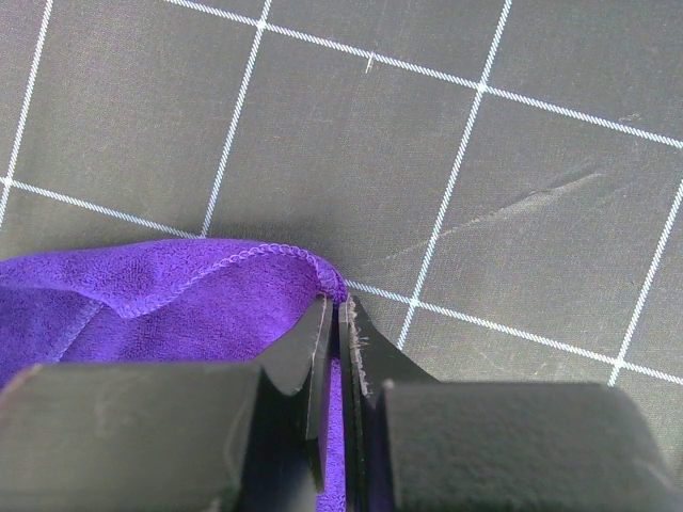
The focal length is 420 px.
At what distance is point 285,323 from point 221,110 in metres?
0.109

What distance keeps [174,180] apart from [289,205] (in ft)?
0.193

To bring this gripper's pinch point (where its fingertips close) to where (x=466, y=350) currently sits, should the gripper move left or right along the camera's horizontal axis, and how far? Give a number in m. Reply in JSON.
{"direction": "right", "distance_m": 0.064}

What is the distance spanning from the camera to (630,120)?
194mm

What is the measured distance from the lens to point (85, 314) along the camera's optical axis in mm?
211

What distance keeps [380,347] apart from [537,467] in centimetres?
6.6

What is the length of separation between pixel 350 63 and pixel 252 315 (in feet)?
0.429

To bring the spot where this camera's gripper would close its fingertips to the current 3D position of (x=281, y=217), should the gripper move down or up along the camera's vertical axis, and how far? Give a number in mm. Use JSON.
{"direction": "up", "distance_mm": 37}

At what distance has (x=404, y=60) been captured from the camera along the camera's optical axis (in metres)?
0.197

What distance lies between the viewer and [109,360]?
0.216m

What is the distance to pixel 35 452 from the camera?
31mm

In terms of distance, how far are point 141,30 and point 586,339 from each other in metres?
0.264

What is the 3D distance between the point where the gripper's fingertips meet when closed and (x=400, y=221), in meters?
0.070

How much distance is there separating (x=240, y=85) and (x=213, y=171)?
1.70 inches

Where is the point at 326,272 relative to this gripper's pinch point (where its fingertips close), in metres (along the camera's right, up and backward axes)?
(-0.004, 0.012, -0.010)

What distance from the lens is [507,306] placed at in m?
0.203

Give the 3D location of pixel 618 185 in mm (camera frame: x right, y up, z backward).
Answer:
(131, 34, -197)

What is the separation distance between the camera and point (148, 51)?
20.2 centimetres

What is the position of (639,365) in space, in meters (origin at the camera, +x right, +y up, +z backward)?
(0.145, -0.054, -0.202)

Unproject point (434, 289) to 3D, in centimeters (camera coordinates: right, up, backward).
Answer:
(4.5, -1.7, -20.4)

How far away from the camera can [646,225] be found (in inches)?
7.77

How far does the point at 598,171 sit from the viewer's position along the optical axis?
0.197 meters
